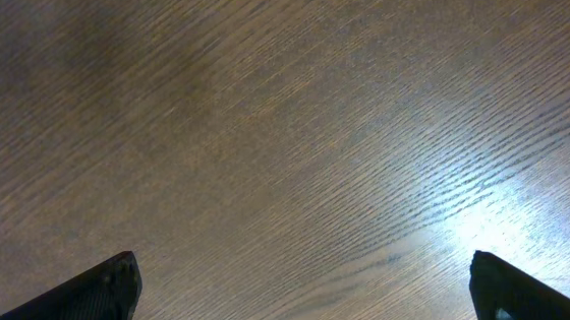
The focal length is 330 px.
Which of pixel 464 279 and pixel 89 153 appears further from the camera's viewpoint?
pixel 464 279

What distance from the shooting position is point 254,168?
210mm

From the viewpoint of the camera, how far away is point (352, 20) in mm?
191

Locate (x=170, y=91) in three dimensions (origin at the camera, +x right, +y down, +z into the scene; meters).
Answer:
(-0.068, -0.041, 0.198)

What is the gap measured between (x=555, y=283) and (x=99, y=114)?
33.3cm

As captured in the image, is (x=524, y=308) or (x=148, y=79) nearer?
(x=524, y=308)

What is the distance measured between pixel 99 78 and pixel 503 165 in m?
0.260

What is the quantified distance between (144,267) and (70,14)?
0.526 feet

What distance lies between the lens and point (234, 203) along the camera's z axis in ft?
0.706

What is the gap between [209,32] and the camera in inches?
7.53

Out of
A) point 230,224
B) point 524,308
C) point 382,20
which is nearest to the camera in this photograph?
point 524,308

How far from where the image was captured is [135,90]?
198 millimetres

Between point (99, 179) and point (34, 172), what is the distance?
0.039m

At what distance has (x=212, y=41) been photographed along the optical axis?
0.192 m

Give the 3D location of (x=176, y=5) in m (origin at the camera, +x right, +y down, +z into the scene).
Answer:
(-0.062, -0.088, 0.188)

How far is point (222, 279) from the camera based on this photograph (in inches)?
8.94

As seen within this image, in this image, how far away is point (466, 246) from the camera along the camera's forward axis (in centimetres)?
22.6

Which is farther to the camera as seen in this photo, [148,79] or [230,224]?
[230,224]

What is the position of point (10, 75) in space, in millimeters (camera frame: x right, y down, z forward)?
(-158, -49, 194)

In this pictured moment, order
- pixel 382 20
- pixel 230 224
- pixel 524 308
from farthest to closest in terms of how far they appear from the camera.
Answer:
1. pixel 230 224
2. pixel 382 20
3. pixel 524 308

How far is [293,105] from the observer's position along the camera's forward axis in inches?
7.95

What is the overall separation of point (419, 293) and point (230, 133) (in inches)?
6.81

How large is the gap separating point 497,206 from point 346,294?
0.120m
